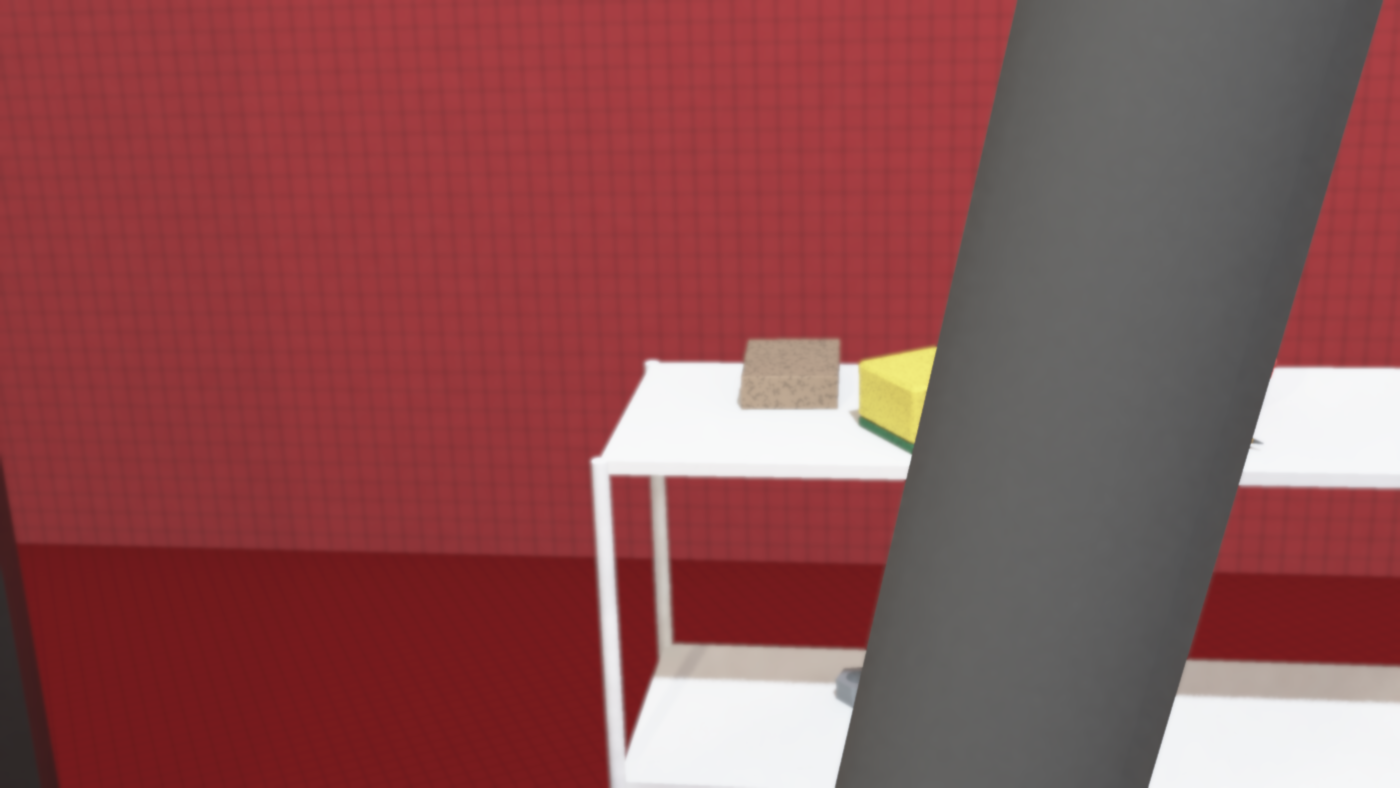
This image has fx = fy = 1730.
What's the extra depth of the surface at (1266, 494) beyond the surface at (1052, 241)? around 9.0 ft
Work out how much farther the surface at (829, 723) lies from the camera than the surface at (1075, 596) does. around 2.6 ft
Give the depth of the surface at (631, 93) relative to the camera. around 9.5 ft
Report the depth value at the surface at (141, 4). around 9.7 ft
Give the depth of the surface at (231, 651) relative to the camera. around 9.4 ft
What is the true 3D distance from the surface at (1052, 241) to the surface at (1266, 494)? around 9.5 ft
